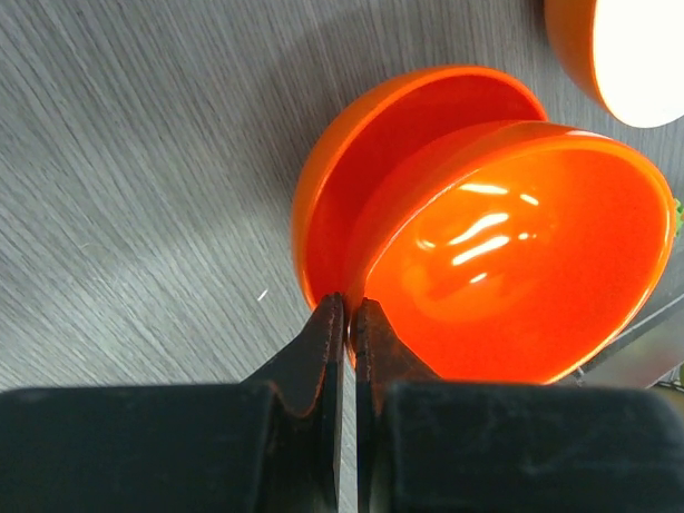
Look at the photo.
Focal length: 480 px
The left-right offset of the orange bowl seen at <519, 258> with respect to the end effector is 2.7 in right.
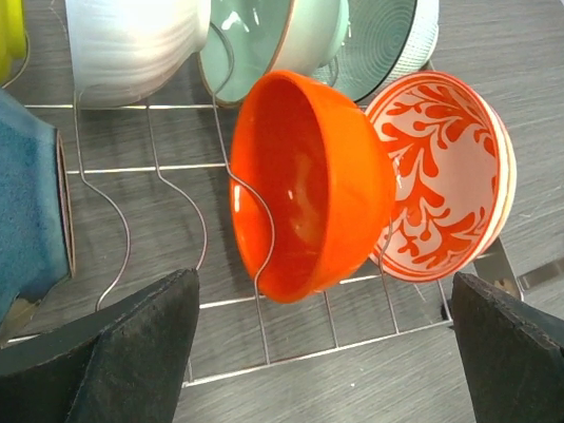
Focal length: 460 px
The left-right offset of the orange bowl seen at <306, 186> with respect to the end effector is 0.4 in left.
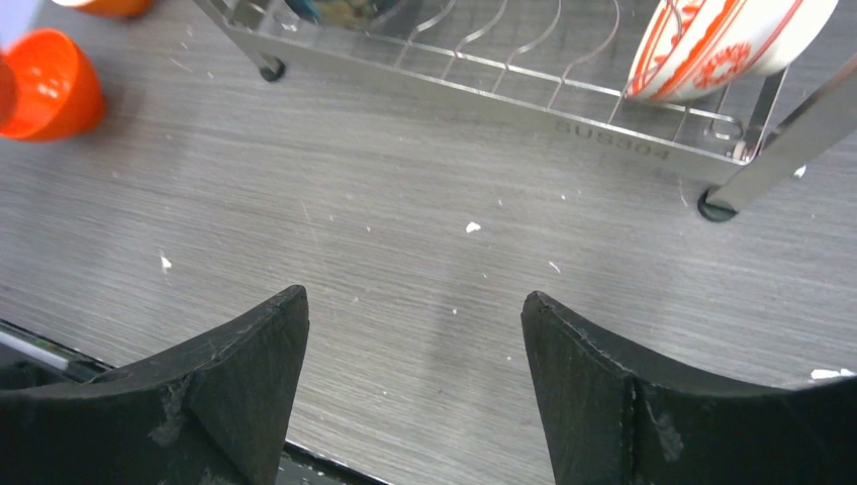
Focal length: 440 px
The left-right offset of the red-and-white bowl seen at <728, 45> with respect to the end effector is 5.5 in right.
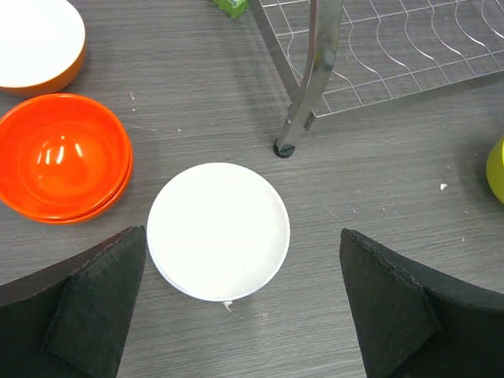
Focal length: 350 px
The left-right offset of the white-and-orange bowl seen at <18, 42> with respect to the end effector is 8.9 in left.
